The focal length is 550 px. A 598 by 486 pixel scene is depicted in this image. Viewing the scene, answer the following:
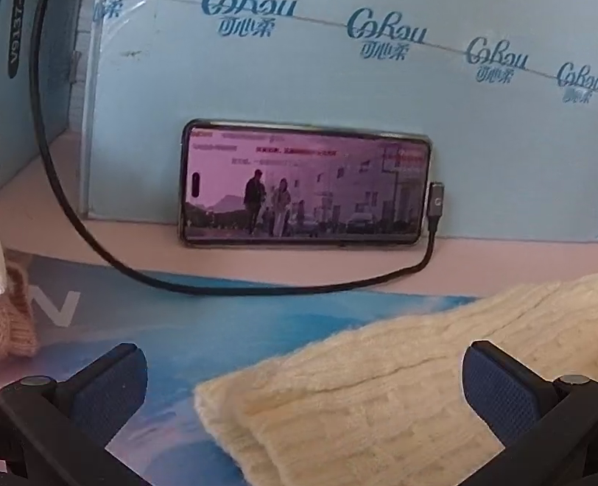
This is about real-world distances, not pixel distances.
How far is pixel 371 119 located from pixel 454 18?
8.9cm

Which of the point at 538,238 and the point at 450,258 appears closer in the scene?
the point at 450,258

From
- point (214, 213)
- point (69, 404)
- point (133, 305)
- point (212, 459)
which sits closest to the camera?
point (69, 404)

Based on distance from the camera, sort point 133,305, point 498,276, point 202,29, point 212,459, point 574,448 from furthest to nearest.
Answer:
point 498,276 → point 202,29 → point 133,305 → point 212,459 → point 574,448

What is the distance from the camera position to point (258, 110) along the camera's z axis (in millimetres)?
321

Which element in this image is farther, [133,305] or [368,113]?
[368,113]

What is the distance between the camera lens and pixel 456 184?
38.8cm

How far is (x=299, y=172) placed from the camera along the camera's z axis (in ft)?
1.09

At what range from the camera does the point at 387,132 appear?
350 mm

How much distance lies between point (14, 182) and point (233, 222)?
163mm

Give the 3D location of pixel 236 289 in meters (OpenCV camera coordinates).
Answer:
(-0.033, 0.025, 0.286)

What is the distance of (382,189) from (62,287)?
0.676 ft

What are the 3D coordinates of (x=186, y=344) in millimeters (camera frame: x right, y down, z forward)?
(-50, 46, 241)

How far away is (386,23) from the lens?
319 millimetres

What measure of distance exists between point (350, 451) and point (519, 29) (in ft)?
1.05

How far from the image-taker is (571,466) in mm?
74

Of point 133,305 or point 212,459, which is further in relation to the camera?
point 133,305

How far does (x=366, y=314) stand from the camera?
11.60 inches

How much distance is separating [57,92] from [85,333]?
0.27 metres

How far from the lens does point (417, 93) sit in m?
0.35

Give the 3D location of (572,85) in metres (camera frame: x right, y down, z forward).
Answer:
(0.215, -0.122, 0.379)

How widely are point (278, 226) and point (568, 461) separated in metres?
0.27

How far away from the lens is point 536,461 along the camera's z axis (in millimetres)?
71
